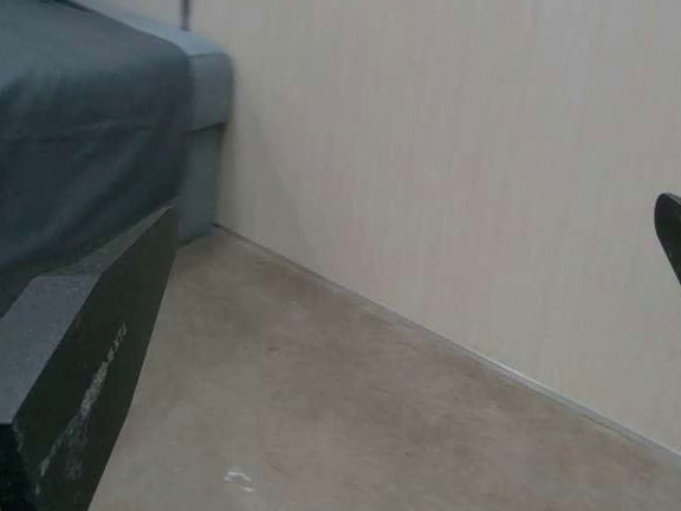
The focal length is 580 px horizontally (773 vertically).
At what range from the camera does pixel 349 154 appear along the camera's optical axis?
99.5 cm

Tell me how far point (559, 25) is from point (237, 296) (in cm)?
62.2

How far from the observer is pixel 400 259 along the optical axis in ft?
3.348

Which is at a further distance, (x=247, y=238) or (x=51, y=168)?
(x=247, y=238)

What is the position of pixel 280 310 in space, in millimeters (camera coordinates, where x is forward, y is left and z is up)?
(1016, 102, -70)

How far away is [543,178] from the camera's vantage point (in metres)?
0.821

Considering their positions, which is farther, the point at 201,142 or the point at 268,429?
the point at 201,142

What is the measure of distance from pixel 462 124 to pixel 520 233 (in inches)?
6.09

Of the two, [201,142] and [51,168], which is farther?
[201,142]

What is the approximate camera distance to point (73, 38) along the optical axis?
925 millimetres

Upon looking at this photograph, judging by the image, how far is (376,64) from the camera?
2.949 feet

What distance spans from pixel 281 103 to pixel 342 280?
0.909 ft

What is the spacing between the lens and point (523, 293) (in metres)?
0.911

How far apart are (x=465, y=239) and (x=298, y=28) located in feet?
1.253

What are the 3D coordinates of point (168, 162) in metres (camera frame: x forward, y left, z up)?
(1.017, 0.299, 0.123)

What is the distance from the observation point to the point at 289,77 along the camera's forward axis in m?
1.004

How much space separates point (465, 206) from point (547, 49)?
0.232m

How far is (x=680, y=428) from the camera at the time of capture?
85.4 cm

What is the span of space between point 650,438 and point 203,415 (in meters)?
0.664

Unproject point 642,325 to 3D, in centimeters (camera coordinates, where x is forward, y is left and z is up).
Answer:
(82.5, -44.4, -7.7)

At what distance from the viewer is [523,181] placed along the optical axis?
0.840 meters
